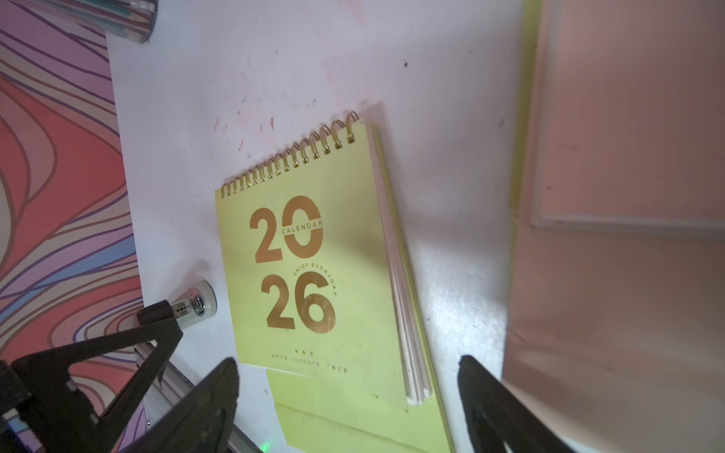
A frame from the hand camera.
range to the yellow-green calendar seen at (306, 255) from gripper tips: 7.7 centimetres.
